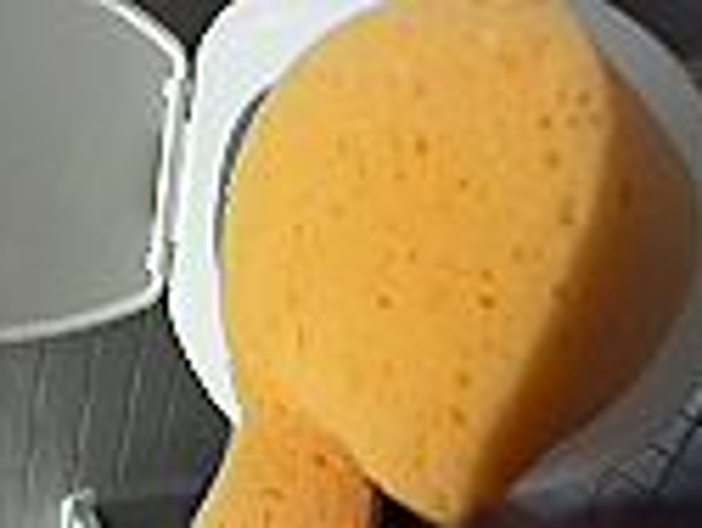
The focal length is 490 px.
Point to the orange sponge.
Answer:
(440,255)

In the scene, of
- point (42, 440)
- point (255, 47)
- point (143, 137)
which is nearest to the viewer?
point (255, 47)

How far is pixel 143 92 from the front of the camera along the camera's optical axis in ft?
1.62

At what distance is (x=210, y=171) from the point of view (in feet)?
1.56

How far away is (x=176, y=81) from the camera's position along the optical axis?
489 mm

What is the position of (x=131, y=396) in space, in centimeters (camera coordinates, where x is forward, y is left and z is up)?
(91.5, 41.7, -25.1)

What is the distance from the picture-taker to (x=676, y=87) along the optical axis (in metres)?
0.21

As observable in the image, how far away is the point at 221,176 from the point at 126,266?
156 millimetres

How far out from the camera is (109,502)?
0.92 m

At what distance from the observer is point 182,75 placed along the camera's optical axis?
491mm

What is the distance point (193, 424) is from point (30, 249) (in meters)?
0.66

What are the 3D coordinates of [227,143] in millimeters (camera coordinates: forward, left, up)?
(459, 116, 114)

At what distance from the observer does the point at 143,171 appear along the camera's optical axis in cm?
51.1

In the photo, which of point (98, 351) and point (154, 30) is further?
point (98, 351)

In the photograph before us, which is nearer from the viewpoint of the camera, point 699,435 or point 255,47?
point 255,47

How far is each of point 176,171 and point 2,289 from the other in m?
0.21

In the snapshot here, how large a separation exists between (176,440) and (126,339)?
285 mm

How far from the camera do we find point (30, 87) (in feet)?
1.51

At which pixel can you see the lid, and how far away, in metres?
[14, 148], 0.465 metres
